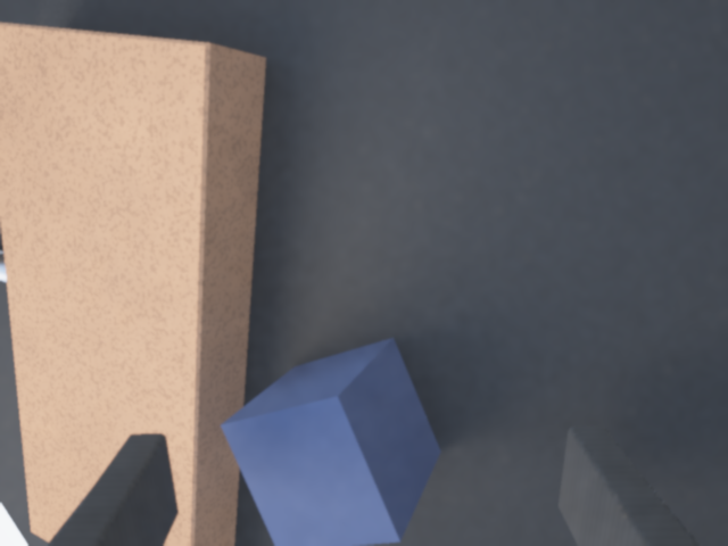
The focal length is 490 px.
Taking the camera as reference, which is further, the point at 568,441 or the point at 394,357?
the point at 394,357

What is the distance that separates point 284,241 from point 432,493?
0.278ft

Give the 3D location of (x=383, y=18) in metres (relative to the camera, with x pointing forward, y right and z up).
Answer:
(0.118, 0.005, 0.060)

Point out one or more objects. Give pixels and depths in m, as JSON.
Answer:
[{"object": "block", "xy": [337, 449], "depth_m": 0.109}, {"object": "box", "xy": [129, 259], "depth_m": 0.136}]

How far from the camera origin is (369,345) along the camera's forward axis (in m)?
0.140

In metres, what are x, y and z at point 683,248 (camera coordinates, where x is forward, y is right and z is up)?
(0.105, 0.068, 0.005)

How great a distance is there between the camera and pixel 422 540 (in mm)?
149

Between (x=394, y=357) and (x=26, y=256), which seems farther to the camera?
(x=26, y=256)

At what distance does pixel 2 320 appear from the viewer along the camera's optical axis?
20.7cm

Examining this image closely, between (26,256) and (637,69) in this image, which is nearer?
(637,69)

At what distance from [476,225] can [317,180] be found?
44 millimetres

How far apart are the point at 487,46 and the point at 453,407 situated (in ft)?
0.298

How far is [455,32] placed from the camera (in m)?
0.112

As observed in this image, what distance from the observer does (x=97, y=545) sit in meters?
0.081

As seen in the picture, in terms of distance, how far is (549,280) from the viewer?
0.384 feet

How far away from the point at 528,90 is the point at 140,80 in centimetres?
9.2

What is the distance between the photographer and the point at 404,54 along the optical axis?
0.118 metres

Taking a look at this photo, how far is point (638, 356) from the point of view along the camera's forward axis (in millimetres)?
113
